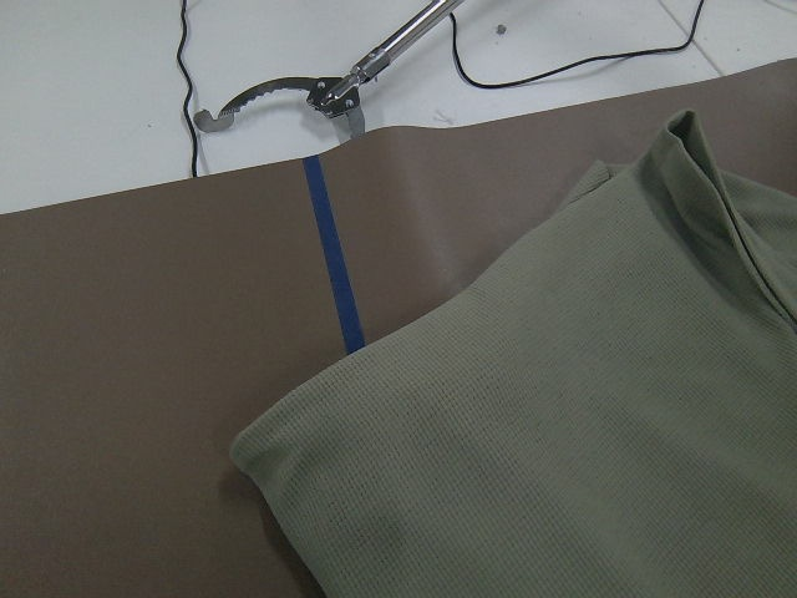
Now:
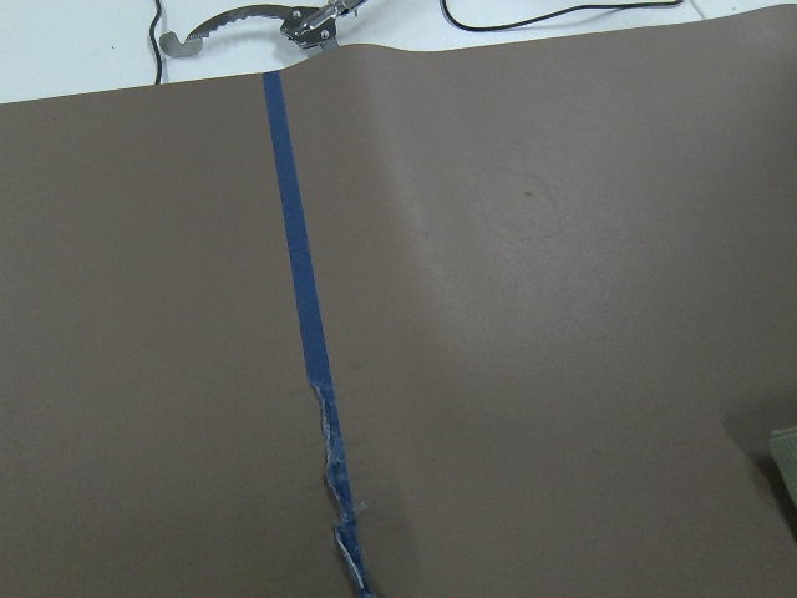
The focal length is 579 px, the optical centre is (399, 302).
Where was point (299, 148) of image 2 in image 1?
[342, 231]
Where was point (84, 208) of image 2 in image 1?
[148, 302]
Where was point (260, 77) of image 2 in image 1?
[301, 163]
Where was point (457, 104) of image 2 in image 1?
[487, 178]
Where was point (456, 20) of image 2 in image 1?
[471, 79]
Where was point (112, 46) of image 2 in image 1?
[149, 125]
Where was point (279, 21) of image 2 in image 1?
[305, 93]
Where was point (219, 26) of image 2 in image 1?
[249, 101]
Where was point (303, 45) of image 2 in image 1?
[329, 115]
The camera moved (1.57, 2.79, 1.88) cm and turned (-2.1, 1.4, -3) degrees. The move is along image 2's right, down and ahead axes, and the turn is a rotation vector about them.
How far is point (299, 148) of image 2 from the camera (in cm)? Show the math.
In image 1: (342, 231)
Lens distortion: small
With the camera's turn undone = (342, 231) rotated by (2.1, -1.4, 3) degrees = (332, 206)
Parallax in y = 206 - 148 = 58 px
Pixels from centre = 206 - 302 = -96 px
Depth = (focal length * move down - pixels from centre * move ahead) / parallax = (579 * 2.79 - (-96) * 1.88) / 58 = (1615.41 - (-180.48)) / 58 = 1795.89 / 58 = 31.0 cm
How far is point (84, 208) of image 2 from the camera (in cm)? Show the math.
In image 1: (148, 302)
Lens distortion: small
With the camera's turn undone = (148, 302) rotated by (2.1, -1.4, 3) degrees = (132, 267)
Parallax in y = 267 - 208 = 59 px
Pixels from centre = 267 - 302 = -35 px
Depth = (focal length * move down - pixels from centre * move ahead) / parallax = (579 * 2.79 - (-35) * 1.88) / 59 = (1615.41 - (-65.8)) / 59 = 1681.21 / 59 = 28.5 cm
